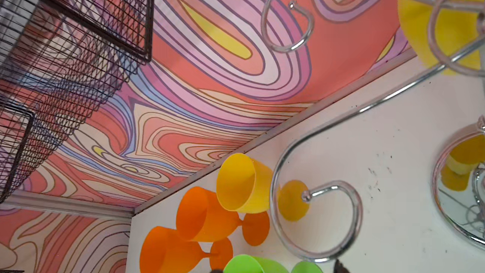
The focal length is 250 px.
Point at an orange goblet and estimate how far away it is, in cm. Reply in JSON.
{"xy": [172, 255], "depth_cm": 43.8}
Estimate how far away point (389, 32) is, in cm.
44.4
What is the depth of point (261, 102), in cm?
55.2
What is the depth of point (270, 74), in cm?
49.3
